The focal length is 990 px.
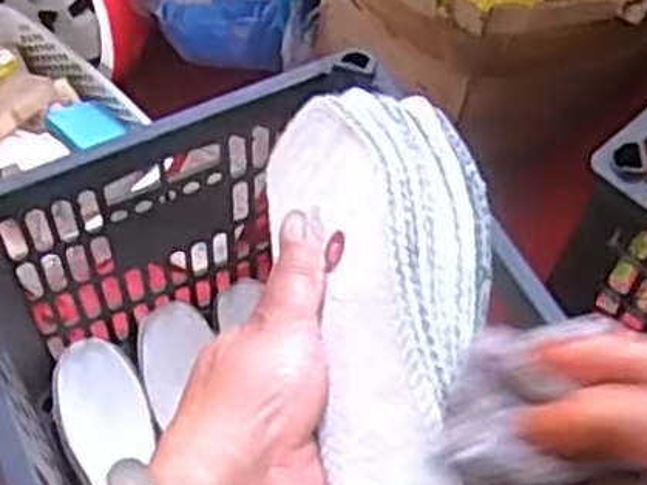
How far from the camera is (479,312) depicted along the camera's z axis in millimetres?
333

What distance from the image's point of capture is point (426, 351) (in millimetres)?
308

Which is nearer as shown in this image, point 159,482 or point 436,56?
point 159,482

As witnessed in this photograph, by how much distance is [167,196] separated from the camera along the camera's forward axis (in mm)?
752

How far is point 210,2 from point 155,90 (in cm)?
12.1

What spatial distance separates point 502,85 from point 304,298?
532 millimetres

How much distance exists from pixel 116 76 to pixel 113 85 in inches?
0.76

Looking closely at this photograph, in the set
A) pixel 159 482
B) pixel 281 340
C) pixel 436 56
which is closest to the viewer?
pixel 159 482

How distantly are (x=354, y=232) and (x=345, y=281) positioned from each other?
18mm

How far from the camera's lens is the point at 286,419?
1.030 ft

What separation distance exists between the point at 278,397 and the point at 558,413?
0.100 metres

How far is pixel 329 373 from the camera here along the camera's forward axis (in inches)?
13.35

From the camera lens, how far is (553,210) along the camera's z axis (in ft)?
3.213

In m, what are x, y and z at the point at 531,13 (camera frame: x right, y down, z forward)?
(0.156, -0.173, 0.781)

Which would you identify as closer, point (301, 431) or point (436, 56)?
point (301, 431)

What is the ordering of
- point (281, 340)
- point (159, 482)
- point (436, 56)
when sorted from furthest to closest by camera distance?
1. point (436, 56)
2. point (281, 340)
3. point (159, 482)

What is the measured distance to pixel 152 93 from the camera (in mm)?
1000

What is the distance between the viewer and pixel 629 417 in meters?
0.238

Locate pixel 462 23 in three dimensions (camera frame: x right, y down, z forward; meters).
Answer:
(0.104, -0.166, 0.780)

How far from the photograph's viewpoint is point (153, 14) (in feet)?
3.166

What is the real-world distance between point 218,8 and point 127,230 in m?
0.276

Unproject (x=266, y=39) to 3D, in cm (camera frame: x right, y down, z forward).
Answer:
(-5.5, -19.0, 93.6)
